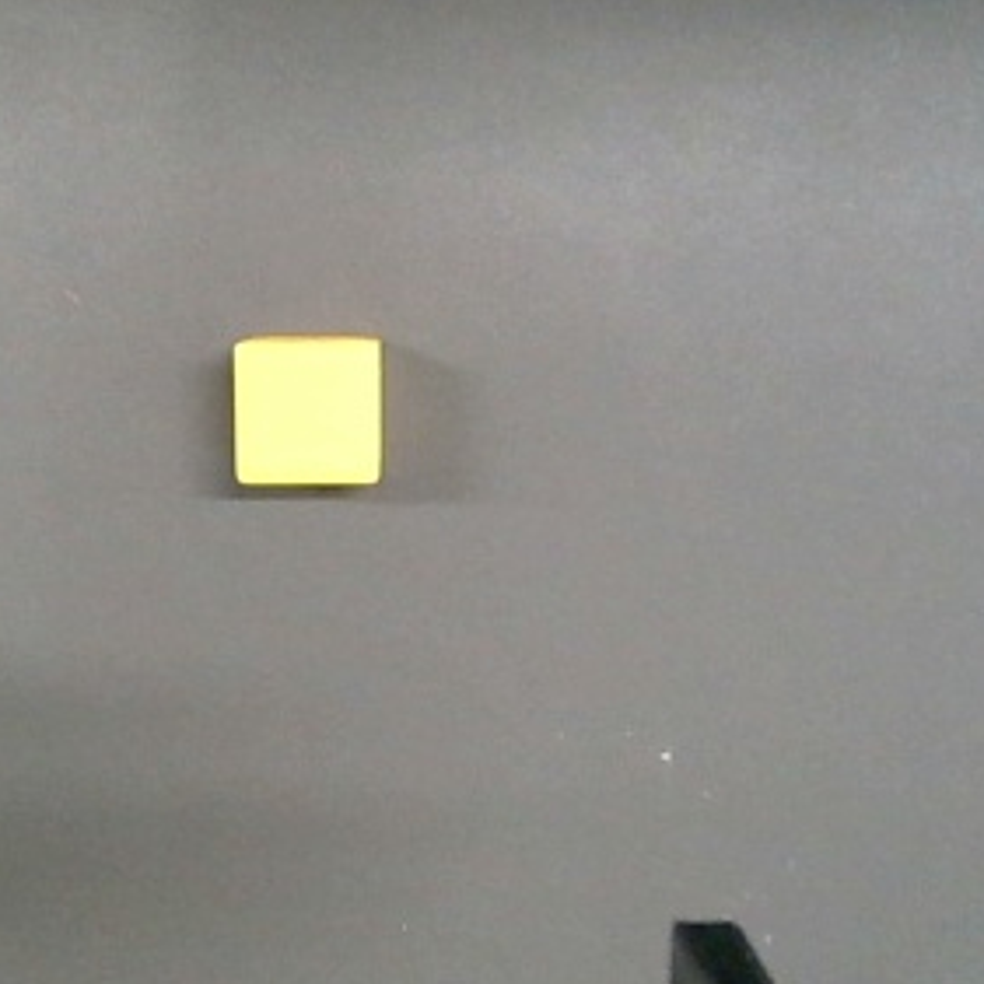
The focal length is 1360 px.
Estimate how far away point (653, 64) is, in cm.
49.8
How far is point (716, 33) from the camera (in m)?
0.495
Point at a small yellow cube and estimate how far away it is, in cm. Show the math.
Pixel: (306, 390)
Edges: (308, 337), (308, 484)
Size in the image = 484 - 337 = 147 px
Real size ≈ 5.1 cm
Distance from the camera = focal length · real size / size in the image = 1360 · 5.1 / 147 = 47.2 cm
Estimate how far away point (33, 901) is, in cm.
54.6
